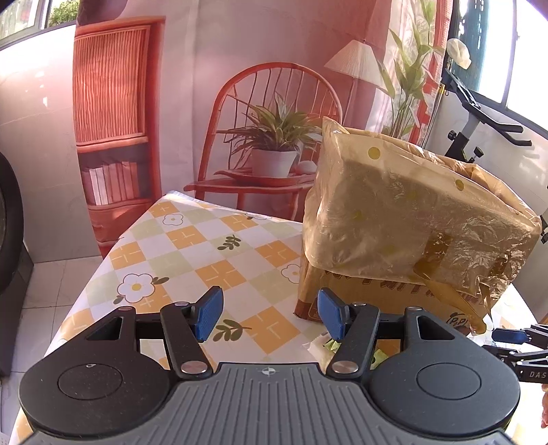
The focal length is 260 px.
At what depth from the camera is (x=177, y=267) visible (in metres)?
0.37

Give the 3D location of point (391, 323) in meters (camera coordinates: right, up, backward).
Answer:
(0.048, -0.036, -0.088)

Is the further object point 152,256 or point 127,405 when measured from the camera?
point 152,256

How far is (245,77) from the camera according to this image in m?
0.54

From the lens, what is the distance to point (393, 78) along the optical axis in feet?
2.28

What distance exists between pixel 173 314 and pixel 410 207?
0.21m

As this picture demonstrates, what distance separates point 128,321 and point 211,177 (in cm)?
63.6

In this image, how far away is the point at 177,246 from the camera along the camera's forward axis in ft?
1.34

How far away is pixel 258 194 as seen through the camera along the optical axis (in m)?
0.76

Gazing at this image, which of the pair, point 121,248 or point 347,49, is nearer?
point 121,248

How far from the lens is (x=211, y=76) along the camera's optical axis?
1.664ft

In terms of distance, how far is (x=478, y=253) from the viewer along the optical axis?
214 millimetres

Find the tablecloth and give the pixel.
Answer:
(192,246)

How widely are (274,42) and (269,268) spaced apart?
0.53m

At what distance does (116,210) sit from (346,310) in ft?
2.15

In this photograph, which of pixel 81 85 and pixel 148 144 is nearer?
pixel 81 85

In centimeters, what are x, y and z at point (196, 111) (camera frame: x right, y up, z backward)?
(-17.4, 28.7, -54.7)

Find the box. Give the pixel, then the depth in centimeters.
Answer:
(363, 294), 27.7 centimeters

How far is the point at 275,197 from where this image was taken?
792mm
